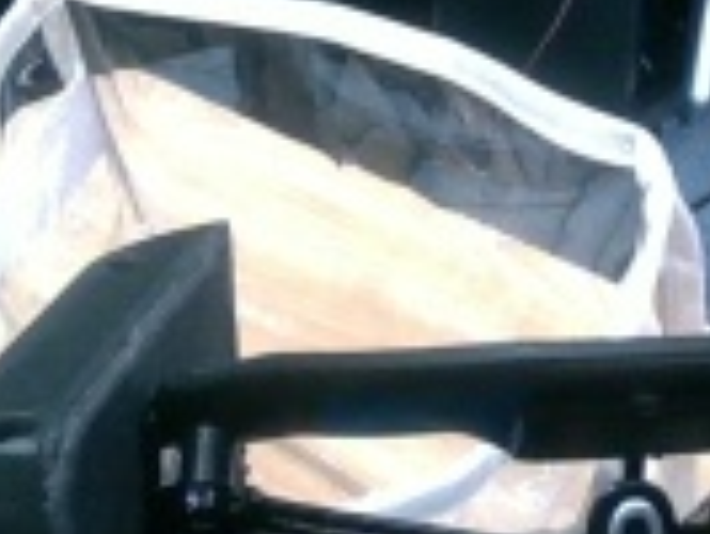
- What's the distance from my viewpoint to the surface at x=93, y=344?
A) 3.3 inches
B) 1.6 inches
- A) 3.3 inches
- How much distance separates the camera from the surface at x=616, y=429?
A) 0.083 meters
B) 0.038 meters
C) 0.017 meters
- A) 0.083 meters
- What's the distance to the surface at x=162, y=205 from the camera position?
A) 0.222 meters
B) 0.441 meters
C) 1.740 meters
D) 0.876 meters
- B) 0.441 meters
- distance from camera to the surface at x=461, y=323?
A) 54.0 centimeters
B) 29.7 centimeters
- A) 54.0 centimeters
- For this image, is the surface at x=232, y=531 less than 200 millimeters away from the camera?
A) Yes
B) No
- A) Yes
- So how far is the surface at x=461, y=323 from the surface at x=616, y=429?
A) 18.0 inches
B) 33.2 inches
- A) 18.0 inches
